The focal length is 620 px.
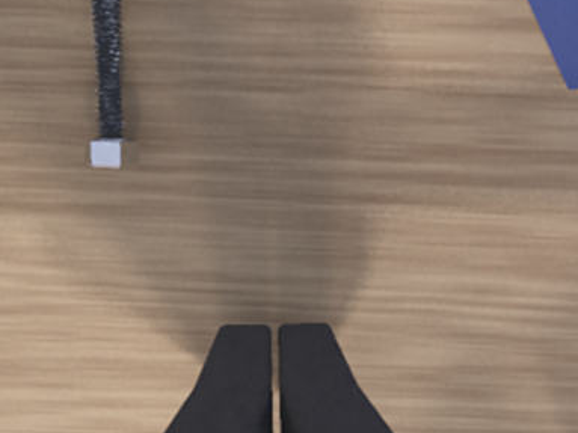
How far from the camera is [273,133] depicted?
10.6 cm

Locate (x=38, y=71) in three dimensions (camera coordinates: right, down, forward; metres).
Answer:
(-0.041, -0.024, 0.103)

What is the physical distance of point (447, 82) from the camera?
105 mm

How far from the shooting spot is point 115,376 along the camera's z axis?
11.3 centimetres

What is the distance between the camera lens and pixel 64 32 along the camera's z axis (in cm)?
10.2

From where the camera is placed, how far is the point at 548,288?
0.112 meters

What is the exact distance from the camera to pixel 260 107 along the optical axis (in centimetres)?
10.5

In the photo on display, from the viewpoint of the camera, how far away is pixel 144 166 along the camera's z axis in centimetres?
10.6

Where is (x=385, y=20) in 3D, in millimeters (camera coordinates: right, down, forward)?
(15, -31, 103)

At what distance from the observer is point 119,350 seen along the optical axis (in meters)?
0.112

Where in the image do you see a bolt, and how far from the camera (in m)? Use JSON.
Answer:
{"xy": [107, 65], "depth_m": 0.097}
